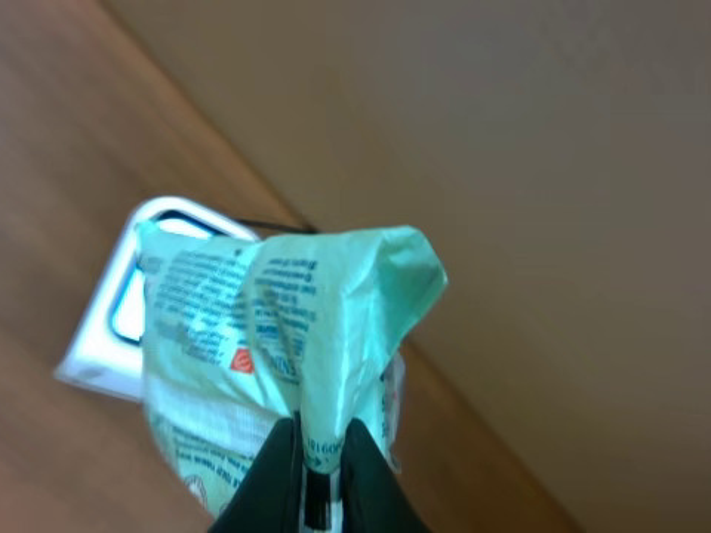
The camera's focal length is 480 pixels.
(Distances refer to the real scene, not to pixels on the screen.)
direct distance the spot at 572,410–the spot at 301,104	371mm.
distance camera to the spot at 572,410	466mm.
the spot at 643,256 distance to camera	318mm.
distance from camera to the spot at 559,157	296mm.
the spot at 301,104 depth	355mm.
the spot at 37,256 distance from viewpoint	303mm.
